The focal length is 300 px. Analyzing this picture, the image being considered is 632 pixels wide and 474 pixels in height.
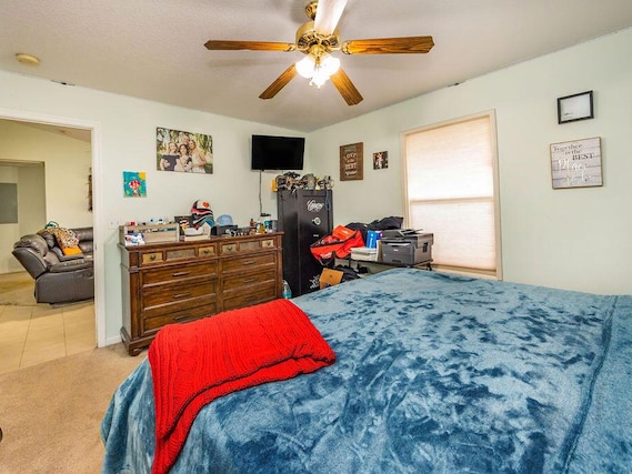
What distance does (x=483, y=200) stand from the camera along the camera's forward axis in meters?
2.97

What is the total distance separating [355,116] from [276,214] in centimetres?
168

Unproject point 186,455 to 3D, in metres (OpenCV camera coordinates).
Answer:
(-0.33, 0.56, 0.76)

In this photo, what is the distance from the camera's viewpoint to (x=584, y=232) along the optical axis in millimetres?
2421

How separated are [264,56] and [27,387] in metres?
3.07

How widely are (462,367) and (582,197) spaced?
2281 mm

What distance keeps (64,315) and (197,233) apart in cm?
234

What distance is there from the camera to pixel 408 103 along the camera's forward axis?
3.39m

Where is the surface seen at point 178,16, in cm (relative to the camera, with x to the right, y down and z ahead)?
(-84, -135, 180)

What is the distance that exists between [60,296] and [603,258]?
5.99 m

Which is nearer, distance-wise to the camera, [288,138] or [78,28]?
[78,28]

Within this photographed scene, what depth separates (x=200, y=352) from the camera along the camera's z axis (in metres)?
0.94

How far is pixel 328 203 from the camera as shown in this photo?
4203 mm

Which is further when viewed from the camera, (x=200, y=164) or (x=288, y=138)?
(x=288, y=138)

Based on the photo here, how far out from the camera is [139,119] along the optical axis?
3.02 m

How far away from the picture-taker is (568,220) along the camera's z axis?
2.49m

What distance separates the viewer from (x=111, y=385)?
218cm

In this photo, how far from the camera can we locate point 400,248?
2999 millimetres

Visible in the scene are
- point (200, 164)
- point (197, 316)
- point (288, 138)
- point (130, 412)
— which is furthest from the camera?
point (288, 138)

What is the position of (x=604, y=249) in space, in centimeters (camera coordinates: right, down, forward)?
(215, 9, 235)

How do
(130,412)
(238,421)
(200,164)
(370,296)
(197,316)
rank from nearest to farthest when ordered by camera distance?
(238,421) < (130,412) < (370,296) < (197,316) < (200,164)

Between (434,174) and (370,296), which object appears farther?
(434,174)

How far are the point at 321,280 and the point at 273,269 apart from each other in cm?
60
